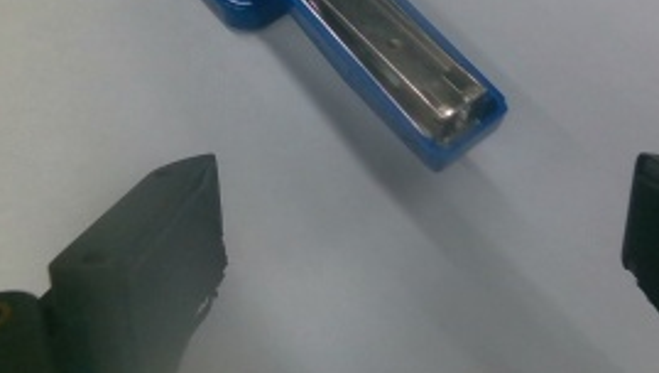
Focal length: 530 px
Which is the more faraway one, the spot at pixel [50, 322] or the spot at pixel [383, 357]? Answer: the spot at pixel [383, 357]
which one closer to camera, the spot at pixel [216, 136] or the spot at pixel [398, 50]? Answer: the spot at pixel [398, 50]
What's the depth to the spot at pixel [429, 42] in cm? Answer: about 13.1 cm
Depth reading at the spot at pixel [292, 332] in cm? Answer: about 14.7 cm
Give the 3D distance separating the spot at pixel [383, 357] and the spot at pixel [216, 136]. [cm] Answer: about 8.2 cm
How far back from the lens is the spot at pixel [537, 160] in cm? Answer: about 15.6 cm
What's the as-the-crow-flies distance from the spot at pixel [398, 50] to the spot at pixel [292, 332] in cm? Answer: about 7.9 cm
